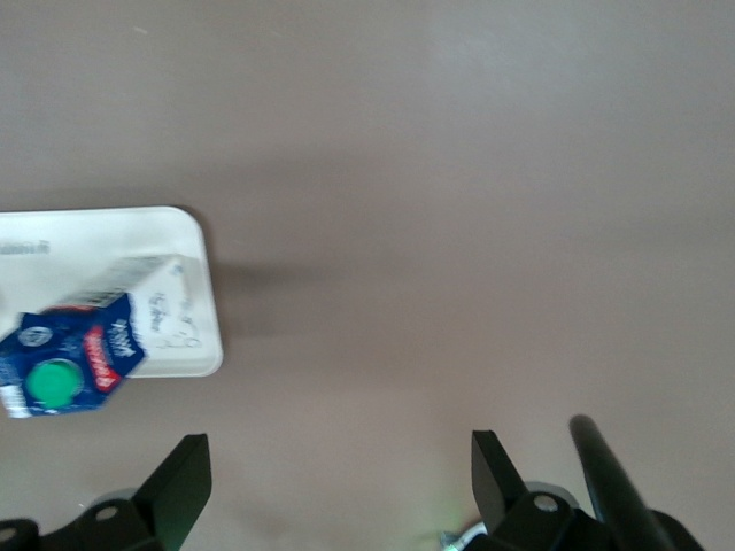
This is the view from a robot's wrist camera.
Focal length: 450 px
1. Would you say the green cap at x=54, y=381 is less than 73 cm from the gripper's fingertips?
yes
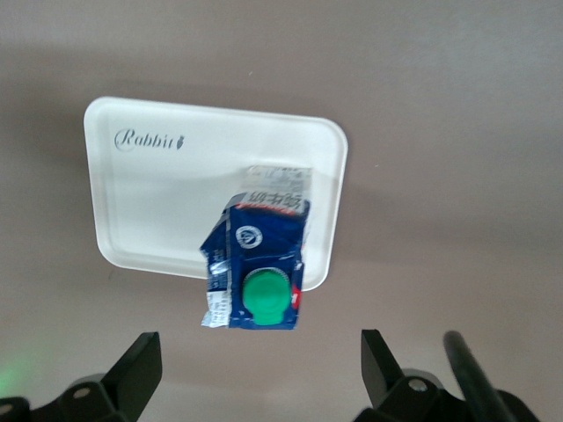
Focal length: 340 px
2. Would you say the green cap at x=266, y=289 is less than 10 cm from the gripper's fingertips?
yes
